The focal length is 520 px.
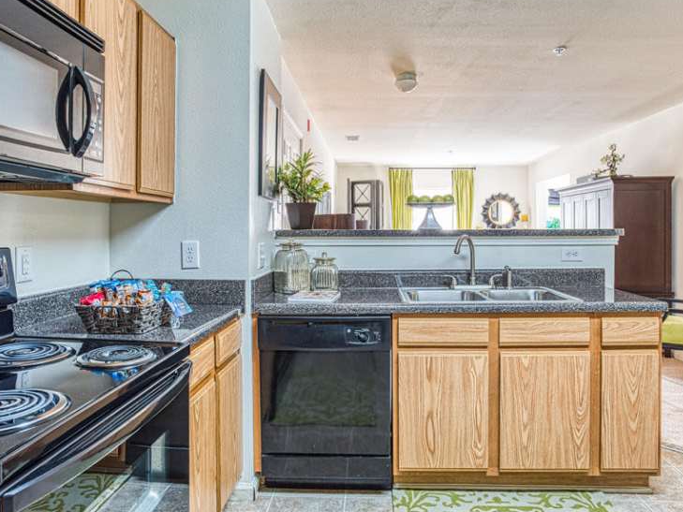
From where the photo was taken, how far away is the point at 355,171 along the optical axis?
29.7 feet

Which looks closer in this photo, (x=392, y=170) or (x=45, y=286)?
(x=45, y=286)

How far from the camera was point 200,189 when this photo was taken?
2283 mm

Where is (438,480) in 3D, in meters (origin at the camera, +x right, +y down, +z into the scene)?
(0.43, 1.00, 2.38)

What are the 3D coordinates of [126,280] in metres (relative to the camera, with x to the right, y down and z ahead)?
(-0.78, 0.09, 1.87)

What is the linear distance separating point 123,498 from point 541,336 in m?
1.77

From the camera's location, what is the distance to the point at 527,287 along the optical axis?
2872mm

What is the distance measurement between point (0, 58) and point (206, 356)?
3.61ft

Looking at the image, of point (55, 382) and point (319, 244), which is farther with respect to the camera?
point (319, 244)

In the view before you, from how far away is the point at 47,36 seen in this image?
3.98 ft

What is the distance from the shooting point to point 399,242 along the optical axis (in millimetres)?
2934

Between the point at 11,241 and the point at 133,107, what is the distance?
24.2 inches

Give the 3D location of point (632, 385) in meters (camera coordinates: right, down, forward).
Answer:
(1.26, 0.56, 2.32)

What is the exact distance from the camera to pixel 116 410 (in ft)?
3.78

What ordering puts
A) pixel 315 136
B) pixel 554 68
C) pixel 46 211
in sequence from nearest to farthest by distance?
pixel 46 211 < pixel 554 68 < pixel 315 136

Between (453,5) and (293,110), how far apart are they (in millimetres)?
1582

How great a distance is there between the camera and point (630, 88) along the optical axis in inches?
167

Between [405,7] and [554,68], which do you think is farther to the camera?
[554,68]

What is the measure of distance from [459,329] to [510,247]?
33.2 inches

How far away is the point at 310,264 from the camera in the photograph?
9.28 feet

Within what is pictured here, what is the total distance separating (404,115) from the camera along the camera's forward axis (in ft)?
17.4

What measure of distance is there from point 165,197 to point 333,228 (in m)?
1.14

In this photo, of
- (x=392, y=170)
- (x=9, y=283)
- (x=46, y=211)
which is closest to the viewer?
(x=9, y=283)
